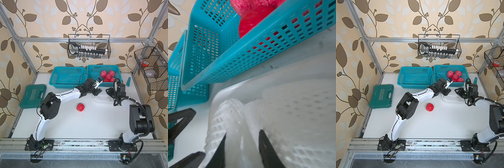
**Question:** Does the spot at pixel x=175, y=37 appear deeper in the image than the spot at pixel x=231, y=55?
**Answer:** Yes

**Question:** Is the distance from the camera to the spot at pixel x=215, y=160 greater than the distance to the spot at pixel x=185, y=113?
**Answer:** No

**Question:** Checking: how far is the spot at pixel x=276, y=45 from my camera right now (m)? Roughly is fine.
**Answer:** 0.14

**Question:** Could you estimate how far the spot at pixel x=257, y=48 is from the camera (m)? Roughly is fine.
**Answer:** 0.13

